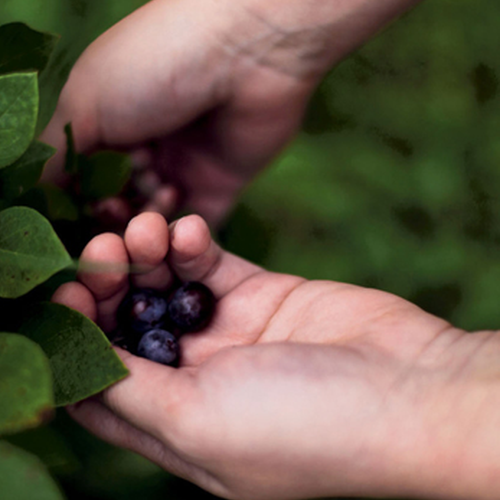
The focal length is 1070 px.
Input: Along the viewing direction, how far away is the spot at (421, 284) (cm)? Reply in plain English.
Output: Seen from the camera, the spot at (421, 284) lies at a depth of 40.0 centimeters.
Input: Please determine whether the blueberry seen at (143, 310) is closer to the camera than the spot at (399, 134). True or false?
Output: True.
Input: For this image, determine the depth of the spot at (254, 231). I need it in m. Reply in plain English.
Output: The spot at (254, 231) has a depth from the camera of 0.393 meters.
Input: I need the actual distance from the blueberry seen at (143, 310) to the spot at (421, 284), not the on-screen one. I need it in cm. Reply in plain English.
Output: Measured in 3D, the distance from the blueberry seen at (143, 310) to the spot at (421, 284) is 14.3 centimeters.
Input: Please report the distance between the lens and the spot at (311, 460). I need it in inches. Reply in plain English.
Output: The depth of the spot at (311, 460) is 9.6 inches.
